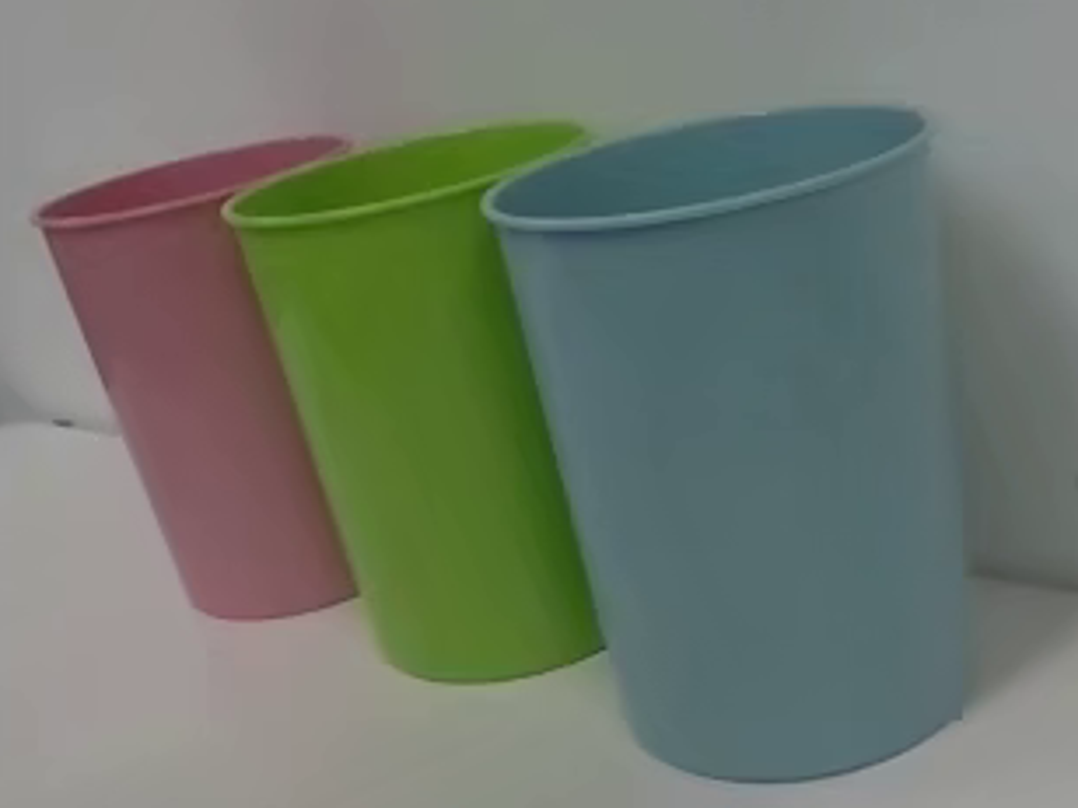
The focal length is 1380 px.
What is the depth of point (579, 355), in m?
0.464
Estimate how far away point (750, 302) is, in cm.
43.5
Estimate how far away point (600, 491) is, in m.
0.493
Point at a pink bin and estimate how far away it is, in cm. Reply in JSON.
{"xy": [166, 306], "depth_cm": 65.5}
